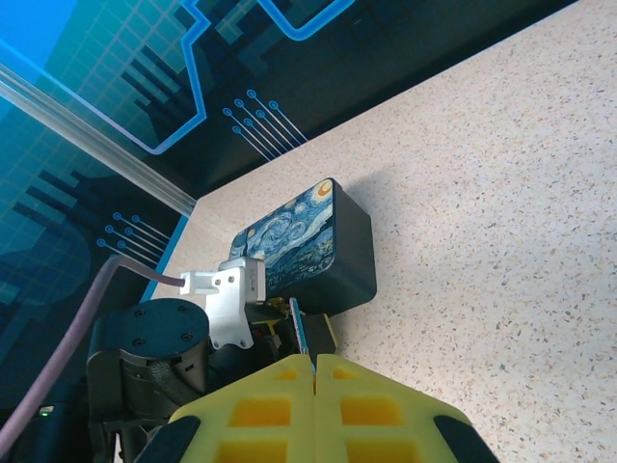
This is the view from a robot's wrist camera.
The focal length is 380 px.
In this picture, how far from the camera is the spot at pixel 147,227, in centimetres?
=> 92 cm.
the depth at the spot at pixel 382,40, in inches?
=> 21 in.
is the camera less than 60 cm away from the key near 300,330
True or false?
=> True.
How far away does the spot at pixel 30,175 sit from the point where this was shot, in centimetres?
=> 77 cm.
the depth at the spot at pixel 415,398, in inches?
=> 3 in.
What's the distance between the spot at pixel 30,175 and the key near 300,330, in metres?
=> 0.75 m.
